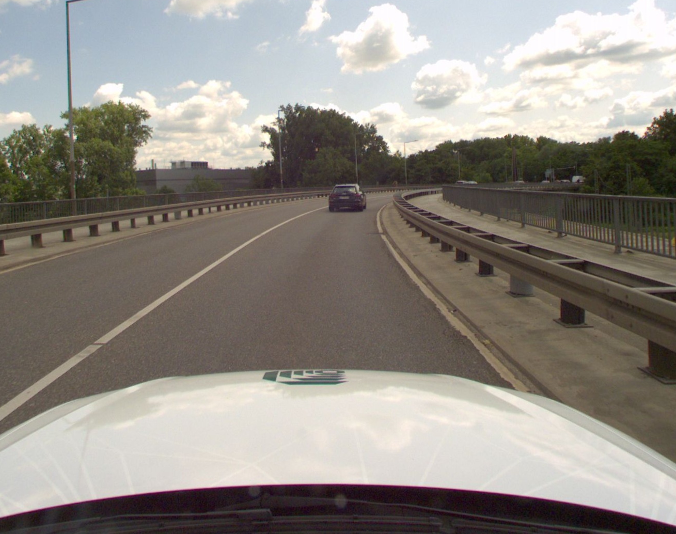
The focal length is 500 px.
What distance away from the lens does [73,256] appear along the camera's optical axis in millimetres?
10426

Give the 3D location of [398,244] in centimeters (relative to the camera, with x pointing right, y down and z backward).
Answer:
(139, -57, -1209)

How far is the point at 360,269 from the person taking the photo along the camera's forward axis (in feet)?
30.1

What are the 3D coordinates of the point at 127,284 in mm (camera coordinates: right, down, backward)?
(-3218, 269, -7550)

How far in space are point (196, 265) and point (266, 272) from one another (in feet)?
4.94

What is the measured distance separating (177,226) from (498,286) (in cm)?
1333

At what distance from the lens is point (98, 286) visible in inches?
291

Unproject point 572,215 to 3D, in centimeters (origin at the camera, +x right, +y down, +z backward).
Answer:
(484, -110, -1082)

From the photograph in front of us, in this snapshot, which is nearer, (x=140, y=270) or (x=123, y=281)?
(x=123, y=281)

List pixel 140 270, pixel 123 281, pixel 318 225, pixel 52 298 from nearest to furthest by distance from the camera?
pixel 52 298, pixel 123 281, pixel 140 270, pixel 318 225

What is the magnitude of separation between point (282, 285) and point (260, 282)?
0.47 metres

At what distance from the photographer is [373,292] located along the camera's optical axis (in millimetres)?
7270

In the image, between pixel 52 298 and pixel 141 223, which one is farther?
pixel 141 223

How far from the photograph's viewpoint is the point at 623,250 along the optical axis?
30.9 feet

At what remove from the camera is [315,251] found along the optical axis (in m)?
11.2

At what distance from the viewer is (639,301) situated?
3.51m

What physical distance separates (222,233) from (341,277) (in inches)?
316

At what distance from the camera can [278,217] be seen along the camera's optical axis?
72.1 feet

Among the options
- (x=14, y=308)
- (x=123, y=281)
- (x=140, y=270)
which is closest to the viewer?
(x=14, y=308)

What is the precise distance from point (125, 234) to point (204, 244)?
11.2 feet

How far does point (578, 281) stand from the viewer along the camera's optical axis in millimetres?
4314

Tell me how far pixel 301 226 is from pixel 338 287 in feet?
34.3
